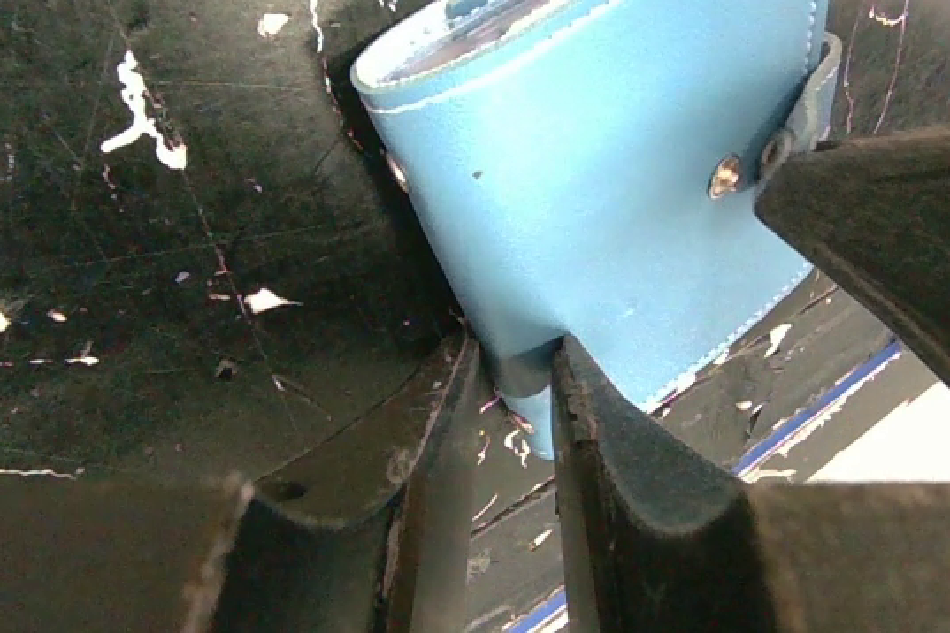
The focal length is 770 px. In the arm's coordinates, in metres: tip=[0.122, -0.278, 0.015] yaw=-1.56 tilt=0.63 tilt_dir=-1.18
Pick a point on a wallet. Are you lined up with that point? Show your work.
Wallet: pixel (582, 89)
Where the gripper would land if it went straight down: (508, 342)
Error right in the image ≈ 0.004 m
Error up in the image ≈ 0.058 m
Image right, in the arm's axes = (cos(yaw), sin(yaw)) = (cos(-1.56), sin(-1.56)) = (0.011, -1.000)
Image up, in the arm's axes = (-sin(yaw), cos(yaw)) = (1.000, 0.011)
Move = error right × image right + error up × image up = 0.004 × (0.011, -1.000) + 0.058 × (1.000, 0.011) = (0.058, -0.003) m
New position = tip + move = (0.122, -0.278) + (0.058, -0.003) = (0.180, -0.281) m
Distance to move = √(0.058² + (-0.003)²) = 0.058 m
Lined up (within 0.02 m)? 0.058 ≥ 0.02, so no
